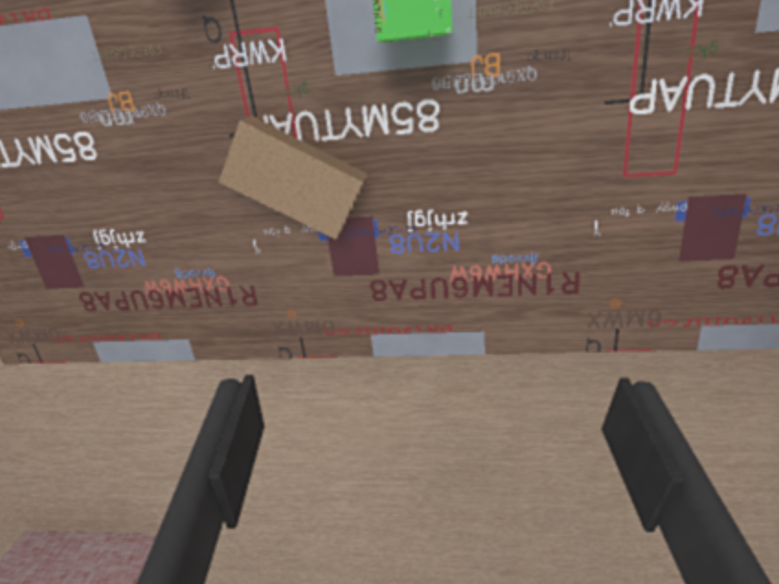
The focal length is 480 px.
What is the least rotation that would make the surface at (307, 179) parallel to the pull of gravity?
Around 90°

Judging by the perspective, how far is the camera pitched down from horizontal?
Around 61°

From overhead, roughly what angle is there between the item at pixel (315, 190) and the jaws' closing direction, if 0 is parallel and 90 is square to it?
Around 26°

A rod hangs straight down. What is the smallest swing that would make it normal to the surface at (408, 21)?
Around 0°

